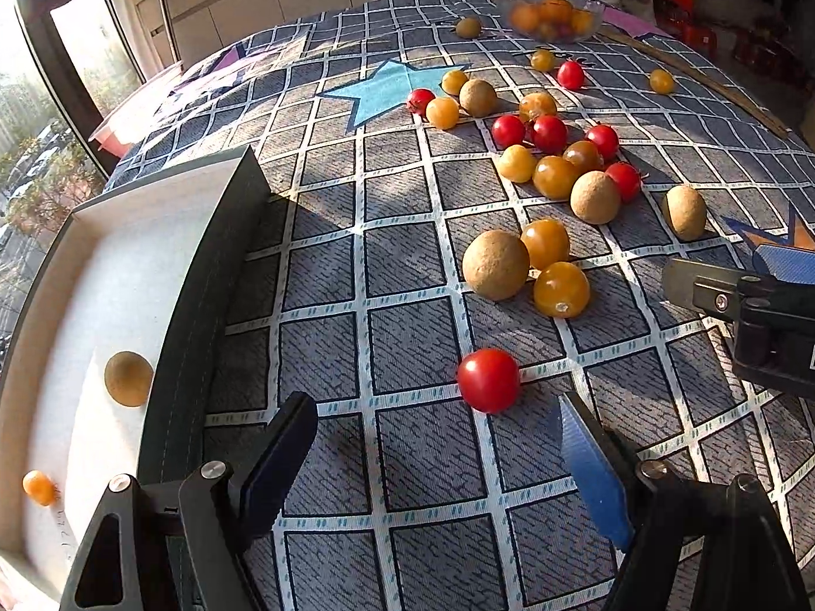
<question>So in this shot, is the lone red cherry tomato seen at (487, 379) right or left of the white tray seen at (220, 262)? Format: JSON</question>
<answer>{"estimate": "right"}</answer>
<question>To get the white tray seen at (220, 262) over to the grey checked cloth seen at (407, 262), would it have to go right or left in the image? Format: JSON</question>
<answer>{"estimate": "right"}</answer>
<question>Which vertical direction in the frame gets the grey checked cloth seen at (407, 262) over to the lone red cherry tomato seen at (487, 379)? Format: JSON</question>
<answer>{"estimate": "down"}</answer>
